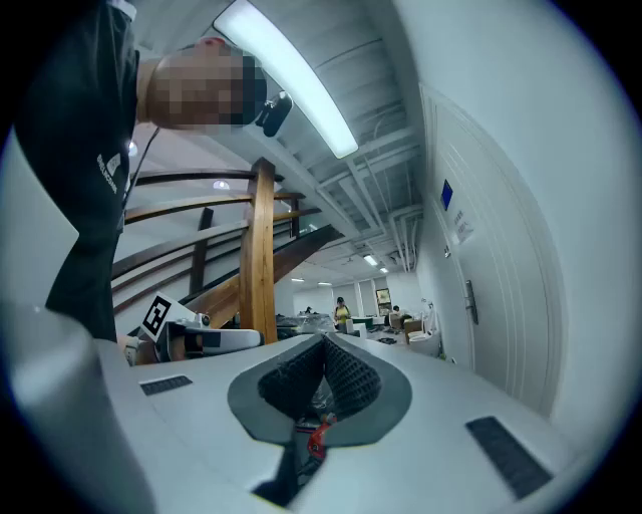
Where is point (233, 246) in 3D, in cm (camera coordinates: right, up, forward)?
(-149.5, 17.4, 228.7)

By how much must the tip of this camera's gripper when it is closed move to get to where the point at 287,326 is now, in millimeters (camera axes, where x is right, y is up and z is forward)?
(-321, -579, 1174)

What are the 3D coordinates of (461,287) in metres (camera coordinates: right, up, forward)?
(1.246, -0.276, 1.072)

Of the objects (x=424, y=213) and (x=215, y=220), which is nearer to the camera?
(x=424, y=213)

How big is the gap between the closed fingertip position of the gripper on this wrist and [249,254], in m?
0.884

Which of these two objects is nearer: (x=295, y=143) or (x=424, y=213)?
(x=295, y=143)

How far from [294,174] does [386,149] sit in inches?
37.21

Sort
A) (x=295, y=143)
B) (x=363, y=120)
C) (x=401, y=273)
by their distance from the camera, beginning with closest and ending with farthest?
(x=363, y=120)
(x=295, y=143)
(x=401, y=273)

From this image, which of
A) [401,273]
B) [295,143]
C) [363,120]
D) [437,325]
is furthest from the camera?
[401,273]

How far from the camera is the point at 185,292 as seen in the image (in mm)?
1570

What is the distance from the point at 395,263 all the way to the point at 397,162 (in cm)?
348.0

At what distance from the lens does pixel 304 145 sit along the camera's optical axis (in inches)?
52.81

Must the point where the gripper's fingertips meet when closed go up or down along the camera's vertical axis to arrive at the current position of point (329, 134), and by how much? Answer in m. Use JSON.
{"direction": "up", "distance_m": 0.955}

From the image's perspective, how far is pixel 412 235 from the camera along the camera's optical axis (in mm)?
2787

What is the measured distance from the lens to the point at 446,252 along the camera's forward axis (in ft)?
4.461

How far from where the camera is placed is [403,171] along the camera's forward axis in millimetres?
1556

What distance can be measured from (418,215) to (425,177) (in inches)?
36.30

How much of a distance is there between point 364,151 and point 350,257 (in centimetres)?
307.7

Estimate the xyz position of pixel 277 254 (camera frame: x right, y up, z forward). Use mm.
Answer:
(-389, 21, 1240)

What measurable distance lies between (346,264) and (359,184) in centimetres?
315.0

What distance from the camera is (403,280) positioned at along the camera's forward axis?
446.6 cm

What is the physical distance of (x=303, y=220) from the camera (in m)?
3.304

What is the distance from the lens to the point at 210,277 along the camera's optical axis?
1.871m

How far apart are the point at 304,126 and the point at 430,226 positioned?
189.7 cm

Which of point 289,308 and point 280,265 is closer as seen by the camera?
point 280,265

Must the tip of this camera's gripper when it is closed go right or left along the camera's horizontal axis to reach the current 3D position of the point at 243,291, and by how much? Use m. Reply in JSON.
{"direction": "left", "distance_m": 0.470}

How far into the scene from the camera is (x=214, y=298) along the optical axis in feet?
2.350
